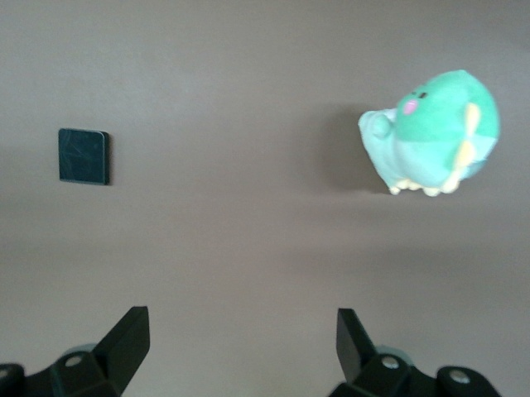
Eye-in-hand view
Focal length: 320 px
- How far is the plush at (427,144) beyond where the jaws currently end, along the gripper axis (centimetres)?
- 18.9 centimetres
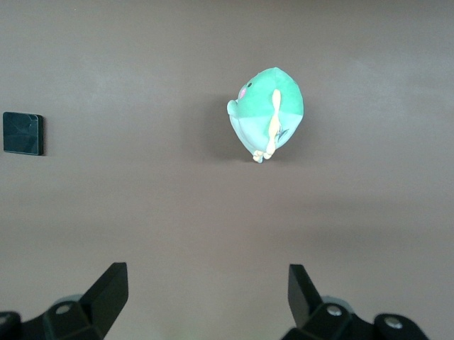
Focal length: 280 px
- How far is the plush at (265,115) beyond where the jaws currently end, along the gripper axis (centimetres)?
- 24.8 centimetres
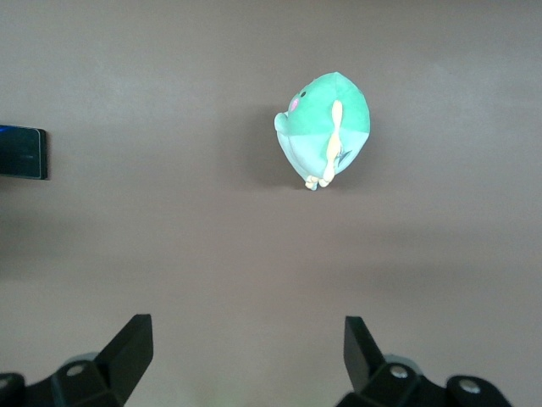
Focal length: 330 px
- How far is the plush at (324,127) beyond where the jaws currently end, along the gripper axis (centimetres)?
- 22.9 centimetres
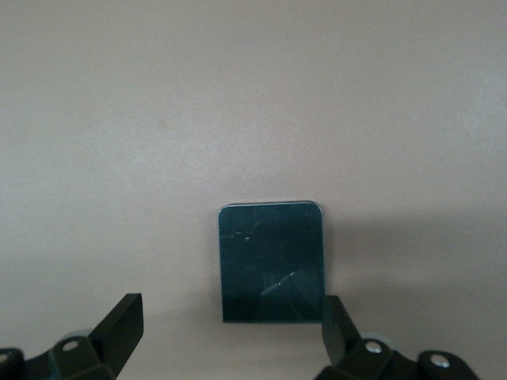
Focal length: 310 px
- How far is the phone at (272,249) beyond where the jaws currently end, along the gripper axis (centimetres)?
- 4.8 centimetres
